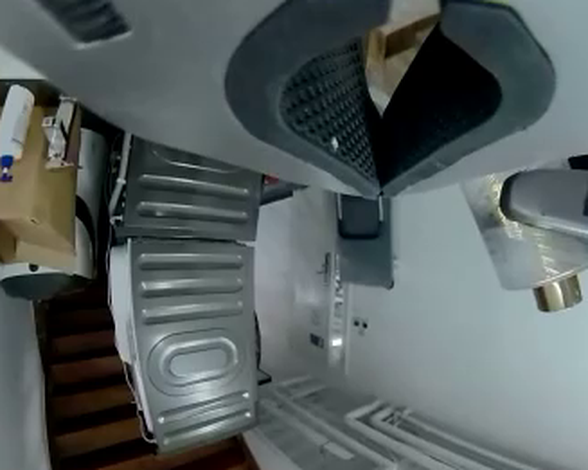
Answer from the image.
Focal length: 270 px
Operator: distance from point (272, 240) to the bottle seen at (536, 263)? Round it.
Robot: 3.7 meters.
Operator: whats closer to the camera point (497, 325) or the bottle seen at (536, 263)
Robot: The bottle seen at (536, 263).
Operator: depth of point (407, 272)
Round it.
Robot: 2.1 meters.
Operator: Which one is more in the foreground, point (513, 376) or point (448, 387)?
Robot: Point (513, 376).
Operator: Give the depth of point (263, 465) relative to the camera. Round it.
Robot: 1.5 meters.
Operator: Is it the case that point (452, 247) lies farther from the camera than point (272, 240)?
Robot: Nope.
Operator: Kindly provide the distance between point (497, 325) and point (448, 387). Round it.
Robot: 0.7 meters.
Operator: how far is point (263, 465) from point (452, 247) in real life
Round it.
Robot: 2.1 meters.
